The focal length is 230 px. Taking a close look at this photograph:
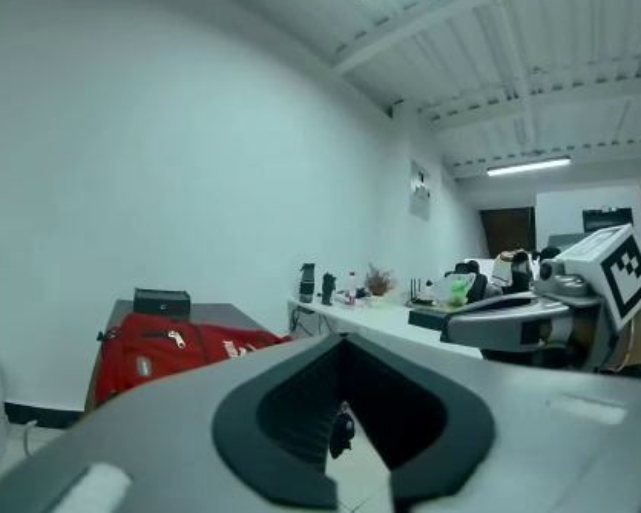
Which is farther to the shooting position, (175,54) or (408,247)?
(408,247)

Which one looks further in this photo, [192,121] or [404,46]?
[404,46]

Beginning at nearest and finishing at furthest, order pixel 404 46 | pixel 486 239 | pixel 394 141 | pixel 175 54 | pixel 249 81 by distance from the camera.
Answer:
pixel 175 54 < pixel 249 81 < pixel 404 46 < pixel 394 141 < pixel 486 239

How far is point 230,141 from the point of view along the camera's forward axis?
3.887 feet

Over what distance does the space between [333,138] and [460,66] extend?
1423 mm

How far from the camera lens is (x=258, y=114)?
127.2cm

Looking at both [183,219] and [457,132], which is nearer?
[183,219]

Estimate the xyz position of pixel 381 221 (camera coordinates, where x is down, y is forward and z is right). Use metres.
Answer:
(-0.333, 2.145, 0.580)

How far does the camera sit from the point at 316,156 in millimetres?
1594

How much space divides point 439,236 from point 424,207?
530 mm

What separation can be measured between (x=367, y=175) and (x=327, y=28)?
1.319 m

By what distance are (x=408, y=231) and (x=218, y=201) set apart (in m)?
1.699

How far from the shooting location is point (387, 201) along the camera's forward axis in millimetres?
2172

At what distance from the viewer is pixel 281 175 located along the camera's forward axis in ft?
4.657

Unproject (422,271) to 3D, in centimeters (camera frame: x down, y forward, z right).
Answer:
(18.0, 233.8, 107.9)

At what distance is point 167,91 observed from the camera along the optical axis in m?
0.918

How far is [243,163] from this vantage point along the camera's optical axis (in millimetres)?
1248

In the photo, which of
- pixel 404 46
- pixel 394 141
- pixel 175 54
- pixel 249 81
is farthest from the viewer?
pixel 394 141

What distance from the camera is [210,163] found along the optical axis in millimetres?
1131

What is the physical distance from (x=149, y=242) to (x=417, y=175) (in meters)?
2.372

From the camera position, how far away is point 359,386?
97mm

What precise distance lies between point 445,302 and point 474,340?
6.506 feet

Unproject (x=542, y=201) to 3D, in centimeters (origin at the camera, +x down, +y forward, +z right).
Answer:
(-95.5, 333.5, 433.4)
